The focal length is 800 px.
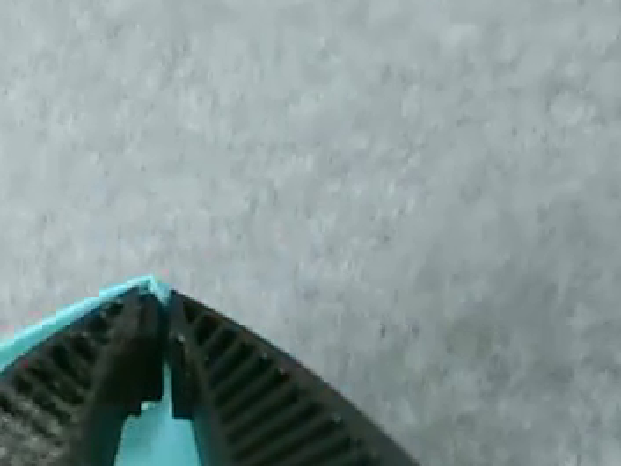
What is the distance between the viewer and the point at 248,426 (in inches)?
3.99

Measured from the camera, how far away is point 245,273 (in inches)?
14.81

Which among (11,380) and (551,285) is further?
(551,285)

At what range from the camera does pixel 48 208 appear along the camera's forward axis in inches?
16.45

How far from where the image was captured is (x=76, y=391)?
10.3 cm

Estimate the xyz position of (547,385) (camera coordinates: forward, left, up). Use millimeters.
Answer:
(328, -89, -58)

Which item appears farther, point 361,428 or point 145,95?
point 145,95

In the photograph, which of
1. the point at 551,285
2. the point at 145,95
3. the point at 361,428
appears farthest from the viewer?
the point at 145,95

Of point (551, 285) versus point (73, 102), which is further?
point (73, 102)

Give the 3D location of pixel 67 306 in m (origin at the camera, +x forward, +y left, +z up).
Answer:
(0.396, 0.122, -0.038)

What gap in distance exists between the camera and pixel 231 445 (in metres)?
0.10

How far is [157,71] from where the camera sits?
427mm

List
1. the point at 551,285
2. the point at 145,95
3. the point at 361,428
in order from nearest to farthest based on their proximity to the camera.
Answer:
the point at 361,428 < the point at 551,285 < the point at 145,95

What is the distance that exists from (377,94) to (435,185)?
55 mm

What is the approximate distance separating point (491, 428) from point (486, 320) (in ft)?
0.14

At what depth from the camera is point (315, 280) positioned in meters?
0.37

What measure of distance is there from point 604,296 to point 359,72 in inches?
5.83

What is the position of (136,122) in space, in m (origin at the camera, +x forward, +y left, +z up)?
(0.420, 0.093, 0.059)

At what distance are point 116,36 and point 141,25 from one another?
1.6 cm

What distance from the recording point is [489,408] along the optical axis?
0.33 m

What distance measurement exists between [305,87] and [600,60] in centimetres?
13.2

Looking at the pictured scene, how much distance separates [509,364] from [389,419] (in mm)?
52

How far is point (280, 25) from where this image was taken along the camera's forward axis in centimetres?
41.5
